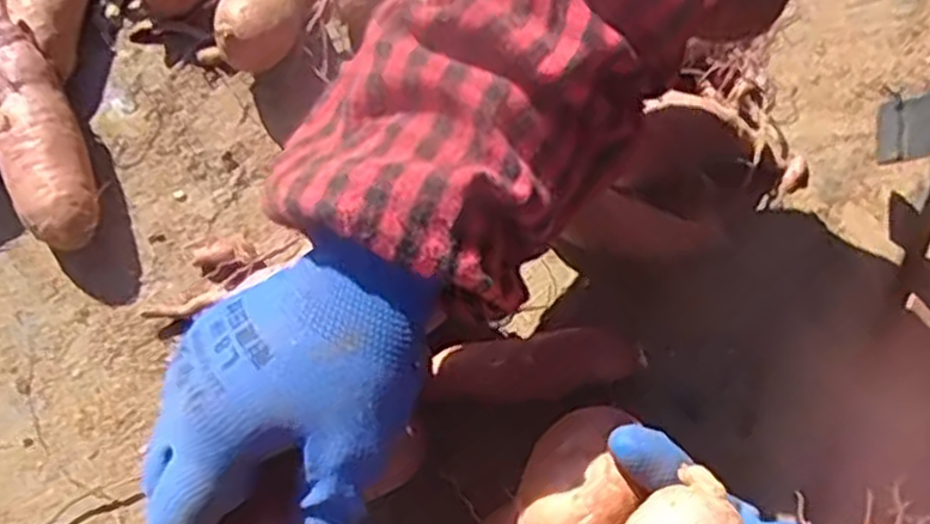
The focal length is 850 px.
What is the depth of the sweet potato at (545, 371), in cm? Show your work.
Endpoints: (425, 384), (641, 355)
Physical size ≈ 10.8 cm
Size in pixels = √((641 - 425)² + (384 - 355)²) = 218 px
Depth = focal length · physical size / size in pixels = 850 · 10.8 / 218 = 42.1 cm
